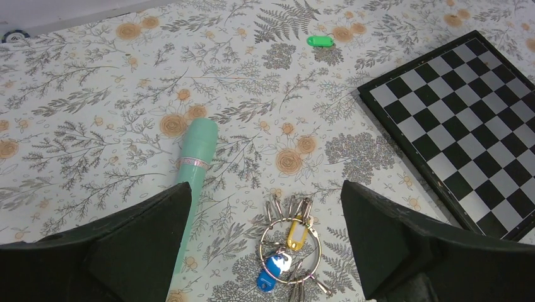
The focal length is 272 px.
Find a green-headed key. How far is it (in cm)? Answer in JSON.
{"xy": [320, 41], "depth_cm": 49.7}
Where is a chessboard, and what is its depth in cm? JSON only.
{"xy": [467, 125], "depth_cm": 44.6}
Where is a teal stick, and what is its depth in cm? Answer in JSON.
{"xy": [195, 164], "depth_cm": 35.1}
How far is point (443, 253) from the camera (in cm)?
6.3
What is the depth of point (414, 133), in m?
0.428
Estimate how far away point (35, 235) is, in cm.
33.2
